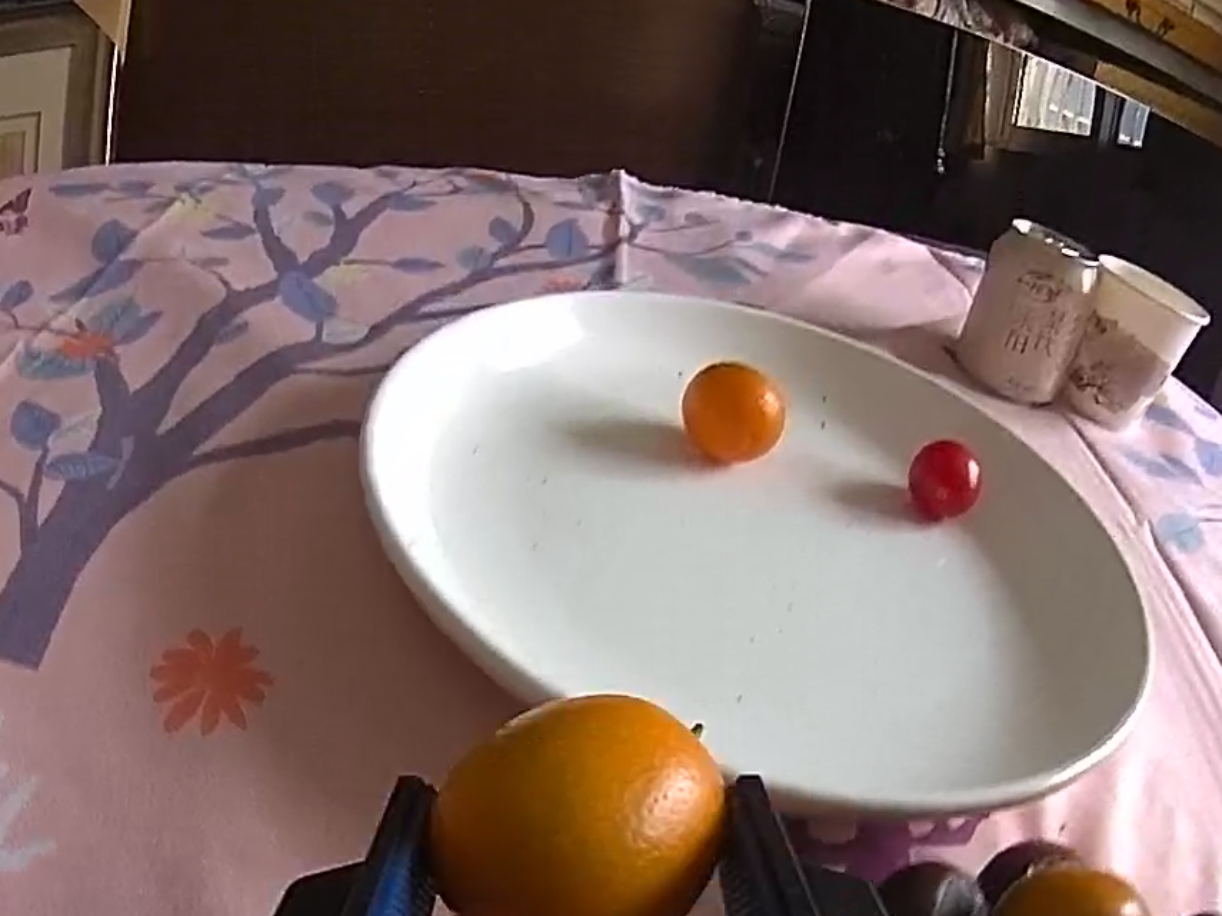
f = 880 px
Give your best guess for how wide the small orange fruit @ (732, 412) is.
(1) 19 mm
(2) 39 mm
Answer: 2
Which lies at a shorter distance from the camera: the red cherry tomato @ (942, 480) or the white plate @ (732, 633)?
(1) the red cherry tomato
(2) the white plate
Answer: 2
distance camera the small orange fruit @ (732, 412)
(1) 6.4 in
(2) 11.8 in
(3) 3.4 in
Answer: 2
